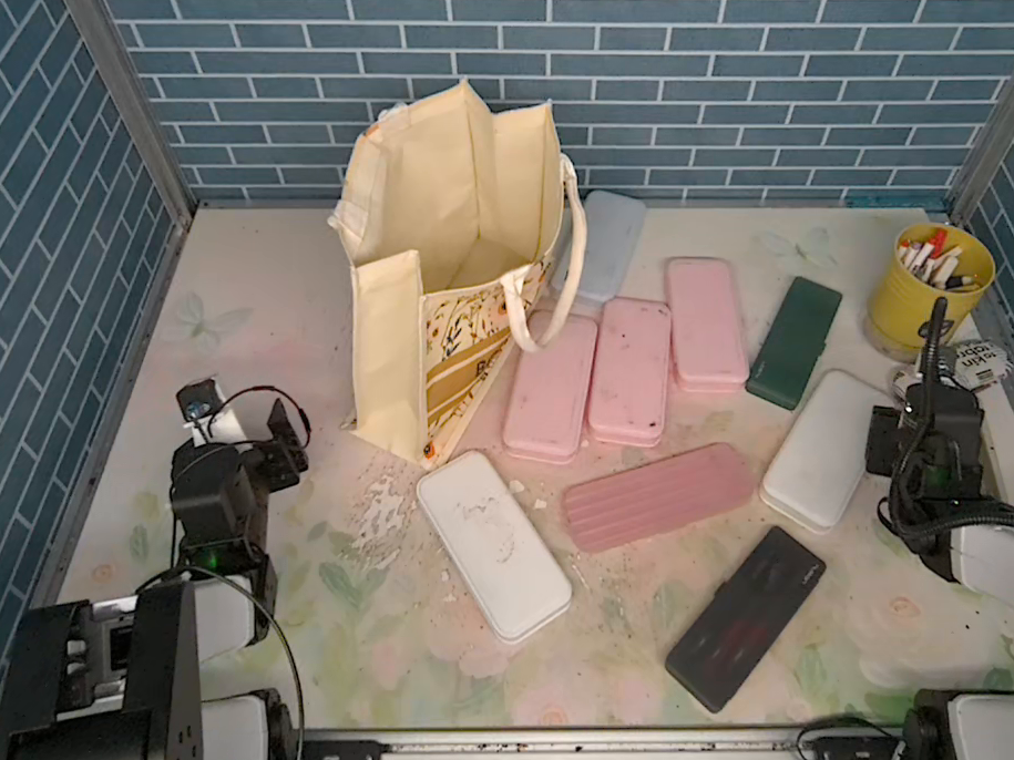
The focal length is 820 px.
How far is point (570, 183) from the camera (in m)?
0.884
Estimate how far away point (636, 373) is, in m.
1.023
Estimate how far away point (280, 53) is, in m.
1.069
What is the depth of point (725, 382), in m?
1.018
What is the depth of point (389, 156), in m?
0.932
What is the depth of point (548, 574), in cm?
86.1
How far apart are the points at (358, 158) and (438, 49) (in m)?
0.250
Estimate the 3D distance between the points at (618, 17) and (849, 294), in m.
0.493
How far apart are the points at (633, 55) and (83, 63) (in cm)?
69.4
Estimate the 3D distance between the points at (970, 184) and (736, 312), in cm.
45.0
